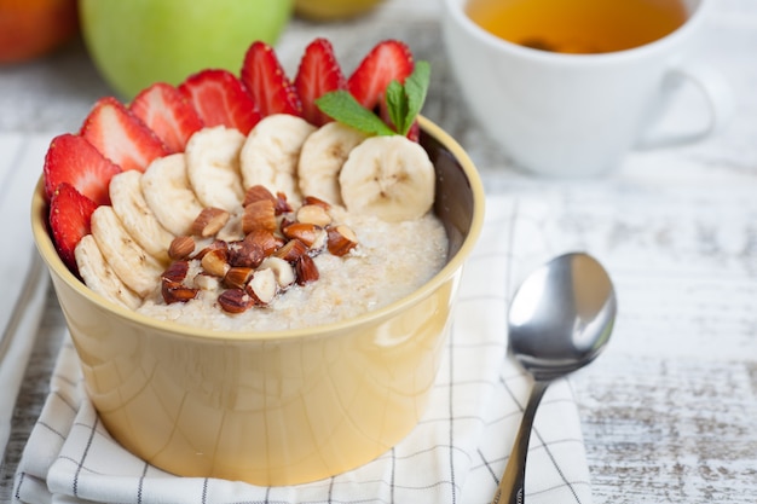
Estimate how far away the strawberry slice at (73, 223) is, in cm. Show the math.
Endpoints: (62, 183), (78, 274)
Real size ~ 2.8 cm
Size in the image = sqrt((78 - 62)**2 + (274 - 183)**2) = 92 px
Focal length ~ 1640 px
Distance = focal length * real size / size in the image = 1640 * 2.8 / 92 = 49.9 cm
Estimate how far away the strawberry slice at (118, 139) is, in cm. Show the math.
Endpoints: (98, 100), (163, 156)
Real size ~ 2.8 cm
Size in the image = sqrt((163 - 98)**2 + (156 - 100)**2) = 86 px
Distance = focal length * real size / size in the image = 1640 * 2.8 / 86 = 53.4 cm
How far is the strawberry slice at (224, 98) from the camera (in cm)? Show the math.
Endpoints: (200, 71), (246, 135)
Real size ~ 2.7 cm
Size in the image = sqrt((246 - 200)**2 + (135 - 71)**2) = 79 px
Distance = focal length * real size / size in the image = 1640 * 2.7 / 79 = 56.1 cm
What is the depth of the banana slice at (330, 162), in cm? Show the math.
Endpoints: (340, 123), (315, 197)
Real size ~ 2.6 cm
Size in the image = sqrt((340 - 315)**2 + (197 - 123)**2) = 78 px
Distance = focal length * real size / size in the image = 1640 * 2.6 / 78 = 54.7 cm
